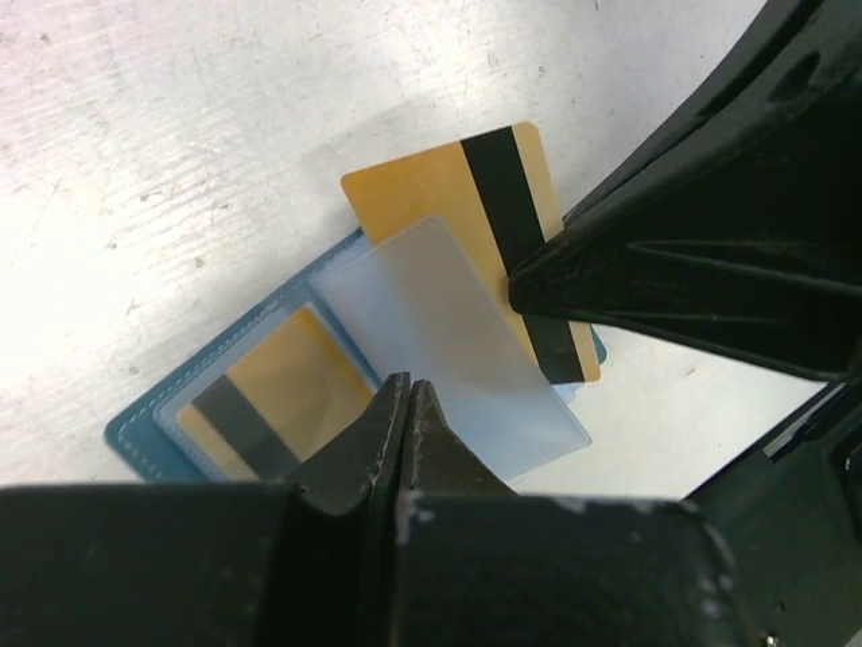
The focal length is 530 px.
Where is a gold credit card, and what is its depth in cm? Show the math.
Location: (294, 390)
Edge pixels: (212, 459), (343, 351)
Size in pixels = sqrt((343 - 212)^2 + (459 - 351)^2) = 170 px
True size ≈ 5.0 cm
Depth = focal length * true size / size in pixels = 530 * 5.0 / 170 = 15.6 cm
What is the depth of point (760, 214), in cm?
10.8
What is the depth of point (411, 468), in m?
0.08
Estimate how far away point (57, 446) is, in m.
0.16
